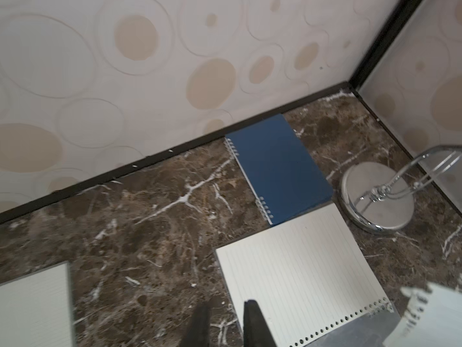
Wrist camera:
[request] how far is the small notebook located at 17,329 off the gripper centerline, left or right?
1: left 31.6 centimetres
2: right 31.6 centimetres
[reply] 1
[request] Compute the lateral displacement of the dark-blue notebook located at 277,167 from the center of the fingertips.
1: right 10.8 centimetres
2: left 10.8 centimetres
[reply] 1
[request] Estimate how far from the lens the small notebook located at 17,329 is.
1: 33.1 centimetres
2: 72.8 centimetres
[reply] 1
[request] how far till the fingertips are even with the dark-blue notebook located at 277,167
1: 20.6 centimetres
2: 37.0 centimetres
[reply] 2
